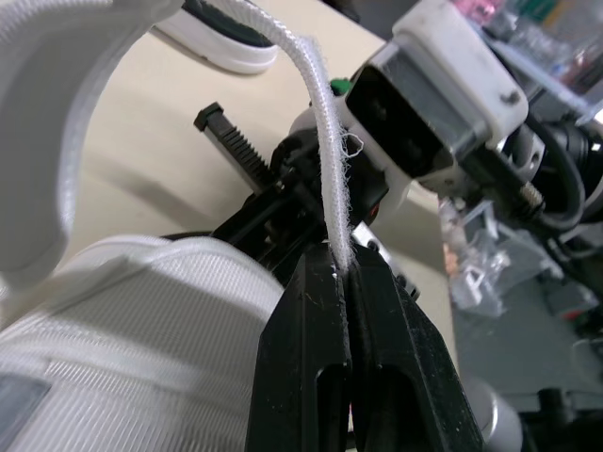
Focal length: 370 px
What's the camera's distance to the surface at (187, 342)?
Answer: It's 9.2 centimeters away.
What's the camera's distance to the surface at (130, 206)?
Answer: It's 17.9 centimeters away.
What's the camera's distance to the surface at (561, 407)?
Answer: It's 45.9 centimeters away.
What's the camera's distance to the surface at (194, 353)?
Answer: It's 9.1 centimeters away.
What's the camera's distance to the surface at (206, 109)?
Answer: It's 16.4 centimeters away.
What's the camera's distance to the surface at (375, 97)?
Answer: It's 11.9 centimeters away.
